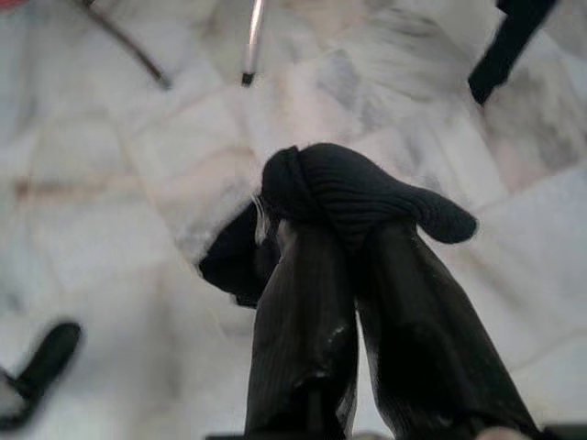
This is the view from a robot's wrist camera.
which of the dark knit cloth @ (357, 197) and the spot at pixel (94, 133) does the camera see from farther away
The spot at pixel (94, 133)
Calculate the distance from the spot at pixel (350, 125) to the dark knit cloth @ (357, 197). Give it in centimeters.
~88.2cm
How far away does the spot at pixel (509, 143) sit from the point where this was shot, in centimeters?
~94.8cm
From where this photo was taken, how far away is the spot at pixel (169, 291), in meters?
~0.739m
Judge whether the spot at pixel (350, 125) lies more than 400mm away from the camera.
Yep
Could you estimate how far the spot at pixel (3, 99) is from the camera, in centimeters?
~85.7cm
